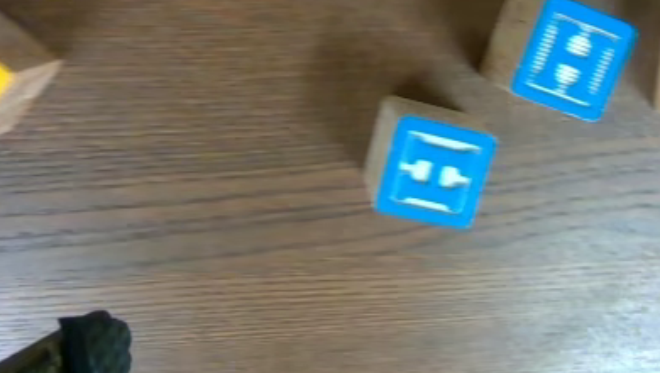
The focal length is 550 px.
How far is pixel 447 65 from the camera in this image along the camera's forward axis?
0.179 m

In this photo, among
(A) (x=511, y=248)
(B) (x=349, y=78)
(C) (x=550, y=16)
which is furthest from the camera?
(A) (x=511, y=248)

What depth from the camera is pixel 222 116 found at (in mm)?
183

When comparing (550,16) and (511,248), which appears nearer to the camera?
(550,16)

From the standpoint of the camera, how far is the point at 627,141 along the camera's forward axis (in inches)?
7.48

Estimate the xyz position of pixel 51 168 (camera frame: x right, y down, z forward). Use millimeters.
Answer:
(-88, -6, 187)

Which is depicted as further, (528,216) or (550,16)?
(528,216)

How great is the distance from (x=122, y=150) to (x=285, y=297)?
7.5cm

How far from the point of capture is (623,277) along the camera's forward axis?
209mm

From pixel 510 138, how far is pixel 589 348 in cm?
10.0

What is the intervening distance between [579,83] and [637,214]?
7.8cm

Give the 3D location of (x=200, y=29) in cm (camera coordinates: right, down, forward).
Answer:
(-4.0, -4.9, 17.3)

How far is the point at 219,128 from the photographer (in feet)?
0.604

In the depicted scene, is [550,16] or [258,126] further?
[258,126]

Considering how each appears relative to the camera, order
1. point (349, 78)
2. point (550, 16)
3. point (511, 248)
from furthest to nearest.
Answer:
point (511, 248), point (349, 78), point (550, 16)

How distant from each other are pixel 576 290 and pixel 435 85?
10.2cm

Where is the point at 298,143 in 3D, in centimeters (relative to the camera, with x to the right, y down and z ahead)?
(-1.0, -1.5, 18.7)

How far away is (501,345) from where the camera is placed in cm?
21.7

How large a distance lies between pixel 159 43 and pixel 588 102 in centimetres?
13.2

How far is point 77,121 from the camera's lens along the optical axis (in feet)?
0.597

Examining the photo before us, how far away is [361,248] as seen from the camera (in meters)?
0.200

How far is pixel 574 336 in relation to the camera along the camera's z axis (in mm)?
217

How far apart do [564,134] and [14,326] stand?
20.3cm
